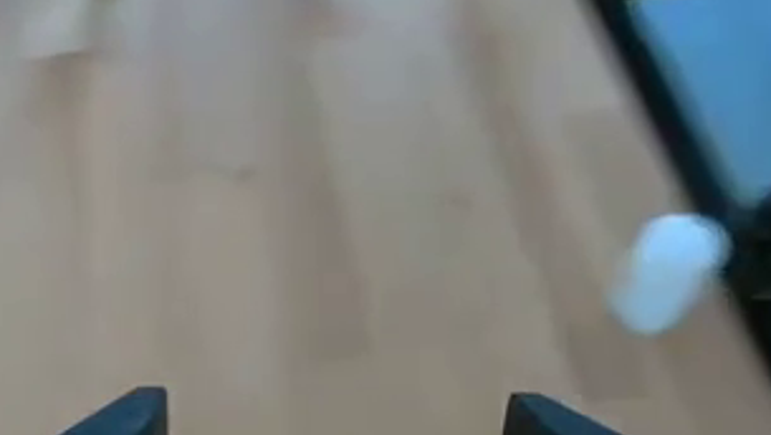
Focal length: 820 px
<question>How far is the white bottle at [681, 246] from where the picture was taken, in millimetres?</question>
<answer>372 mm</answer>
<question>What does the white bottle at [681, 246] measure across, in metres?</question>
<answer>0.038 m</answer>
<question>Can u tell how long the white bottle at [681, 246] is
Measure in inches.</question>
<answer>2.6 in</answer>
